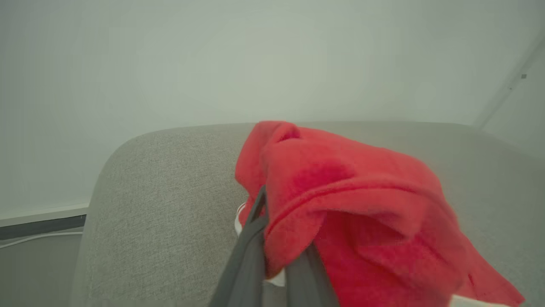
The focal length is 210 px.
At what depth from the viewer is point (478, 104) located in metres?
0.807

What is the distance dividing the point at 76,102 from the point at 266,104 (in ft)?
1.290

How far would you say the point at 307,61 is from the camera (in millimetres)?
503

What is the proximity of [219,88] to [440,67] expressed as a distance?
73.7 centimetres

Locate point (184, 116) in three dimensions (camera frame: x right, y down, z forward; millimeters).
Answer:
(-204, -125, 489)

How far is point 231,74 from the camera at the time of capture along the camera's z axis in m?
0.460

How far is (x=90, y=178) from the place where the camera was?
49.9cm

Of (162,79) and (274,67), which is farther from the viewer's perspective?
(274,67)

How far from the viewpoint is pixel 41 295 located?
377 millimetres

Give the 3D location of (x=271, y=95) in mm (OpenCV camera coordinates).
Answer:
(-3, -190, 532)

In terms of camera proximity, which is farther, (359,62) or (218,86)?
(359,62)

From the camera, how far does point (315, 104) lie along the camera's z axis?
600 millimetres

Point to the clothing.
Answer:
[362, 205]

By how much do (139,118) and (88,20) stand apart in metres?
0.185

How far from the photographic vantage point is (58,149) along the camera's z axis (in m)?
0.426

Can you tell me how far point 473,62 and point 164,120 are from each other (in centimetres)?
101.5

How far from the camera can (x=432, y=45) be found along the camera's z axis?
2.002ft

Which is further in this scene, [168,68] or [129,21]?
[168,68]
